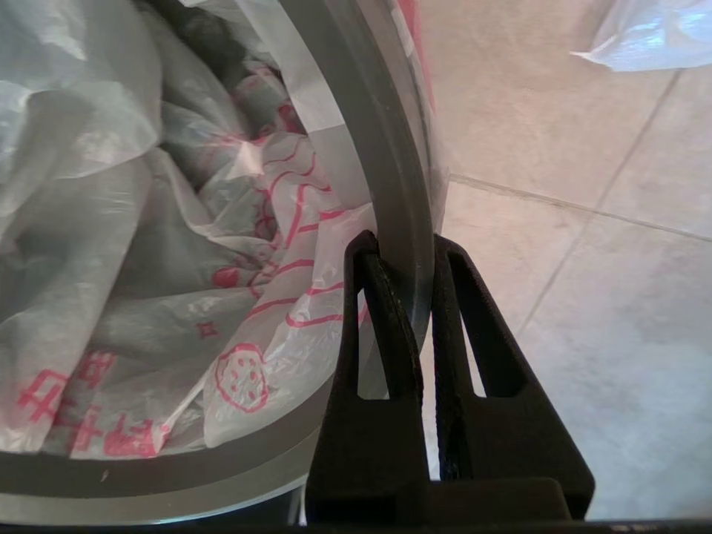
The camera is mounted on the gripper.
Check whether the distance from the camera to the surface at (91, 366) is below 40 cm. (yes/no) yes
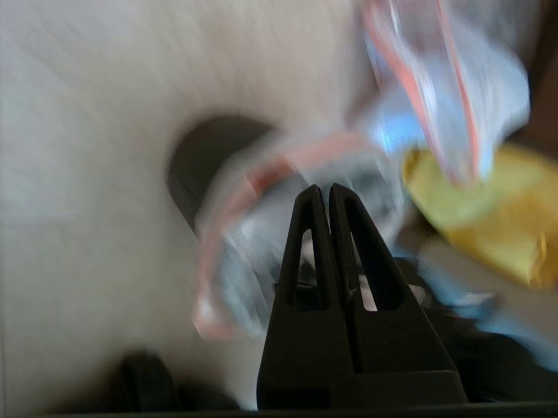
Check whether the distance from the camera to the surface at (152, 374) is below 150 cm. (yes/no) yes
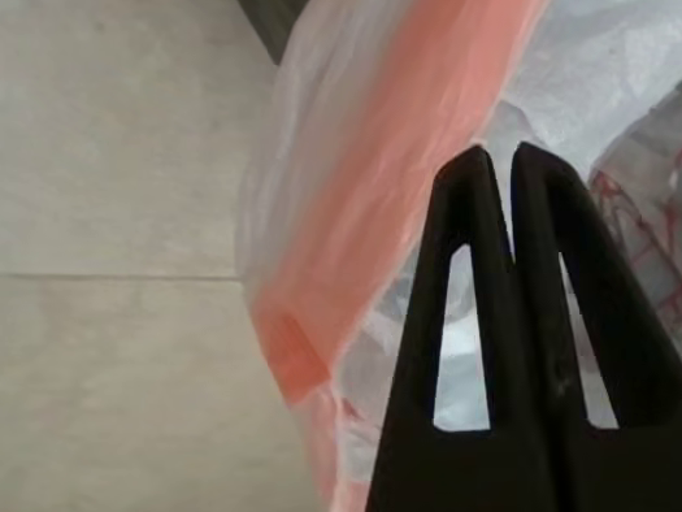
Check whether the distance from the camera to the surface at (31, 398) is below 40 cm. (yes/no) no
